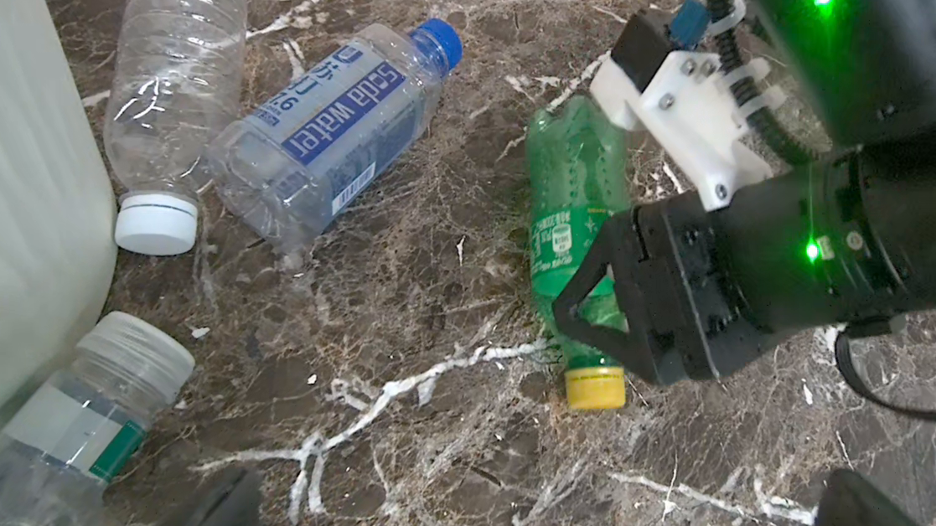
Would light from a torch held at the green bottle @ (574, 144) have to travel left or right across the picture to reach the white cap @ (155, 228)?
Left
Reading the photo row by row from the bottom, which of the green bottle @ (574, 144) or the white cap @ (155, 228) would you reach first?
The white cap
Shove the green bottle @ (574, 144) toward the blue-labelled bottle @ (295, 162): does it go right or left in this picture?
Left
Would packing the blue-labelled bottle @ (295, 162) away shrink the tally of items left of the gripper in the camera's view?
Yes
